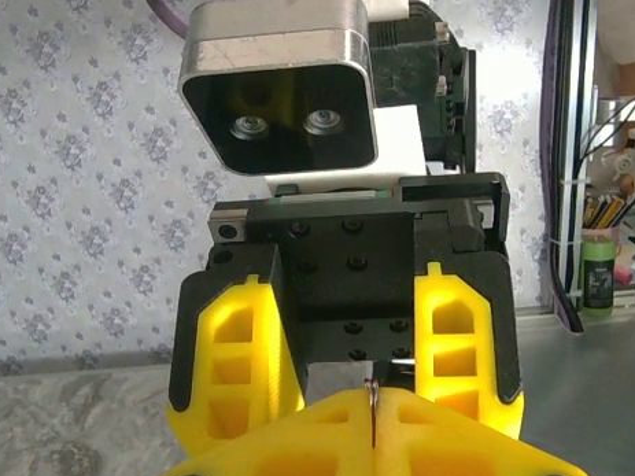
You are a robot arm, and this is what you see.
estimated 3D distance, the spot at pixel column 557, row 70 to the spot at pixel column 527, row 58	42 millimetres
the spot at pixel column 612, row 4 to the spot at pixel column 494, row 240 dist	597 millimetres
more distant: the spot at pixel column 494, row 240 or the spot at pixel column 527, row 58	the spot at pixel column 527, row 58
the spot at pixel column 54, row 428 or the spot at pixel column 328, row 139 nearer camera	the spot at pixel column 328, row 139
straight-line distance the spot at pixel column 598, row 51 to the spot at pixel column 54, row 428	804 millimetres
the spot at pixel column 557, row 70 camera range	649 millimetres
the spot at pixel column 612, row 4 depth	607 millimetres
